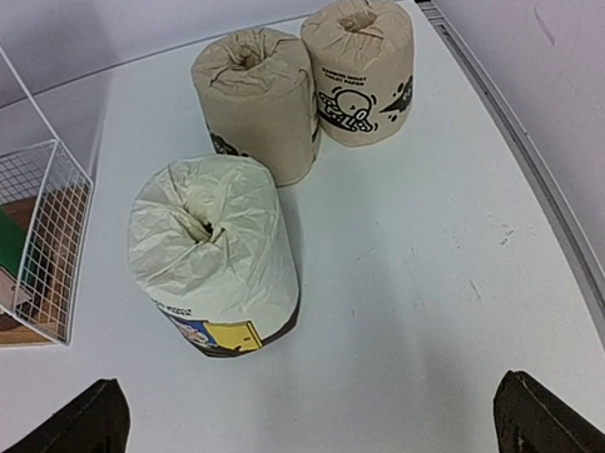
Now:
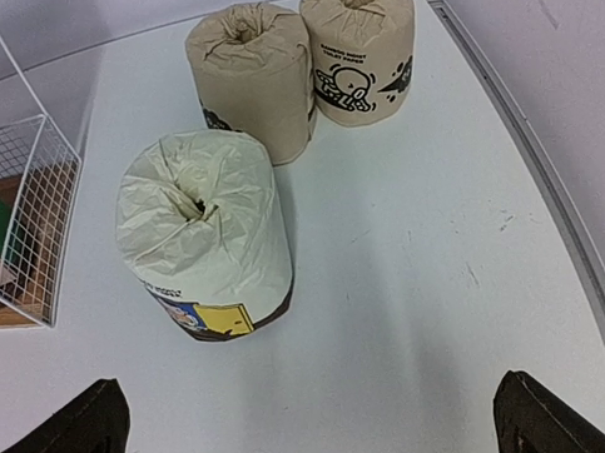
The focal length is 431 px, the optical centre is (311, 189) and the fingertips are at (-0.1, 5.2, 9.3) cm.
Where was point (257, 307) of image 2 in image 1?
[264, 324]
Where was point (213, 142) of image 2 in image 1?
[220, 167]
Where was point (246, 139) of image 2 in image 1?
[251, 164]
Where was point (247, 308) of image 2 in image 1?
[255, 325]
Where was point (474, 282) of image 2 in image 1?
[475, 295]
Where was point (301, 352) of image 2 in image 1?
[308, 366]
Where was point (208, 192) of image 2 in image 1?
[215, 215]
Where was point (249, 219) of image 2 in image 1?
[254, 241]
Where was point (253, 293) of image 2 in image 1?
[260, 311]
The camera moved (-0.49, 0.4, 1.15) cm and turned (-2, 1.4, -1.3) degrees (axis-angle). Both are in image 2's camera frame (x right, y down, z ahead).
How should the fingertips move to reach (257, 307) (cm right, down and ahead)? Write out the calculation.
In image 1: (264, 324)
Lens distortion: small
Corrected for the turn = (264, 324) rotated by (2, -1.4, 1.3) degrees = (251, 307)
Disparity in x = 251 - 257 = -6 px, too small to triangulate
Depth ≈ 28.3 cm
Right of the camera ≈ -3.7 cm
Down from the camera ≈ 8.0 cm
Offset = (right, down, depth) - fingertips = (-3.7, 8.0, 28.3) - (-0.1, 5.2, 9.3) = (-3.6, 2.8, 19.0) cm
Between the fingers? no
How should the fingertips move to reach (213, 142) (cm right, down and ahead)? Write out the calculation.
In image 1: (220, 167)
Lens distortion: small
Corrected for the turn = (220, 167) rotated by (2, -1.4, 1.3) degrees = (209, 150)
Disparity in y = 150 - 142 = 8 px, too small to triangulate
Depth ≈ 27.0 cm
Right of the camera ≈ -6.3 cm
Down from the camera ≈ -3.1 cm
Offset = (right, down, depth) - fingertips = (-6.3, -3.1, 27.0) - (-0.1, 5.2, 9.3) = (-6.2, -8.3, 17.7) cm
Between the fingers? no
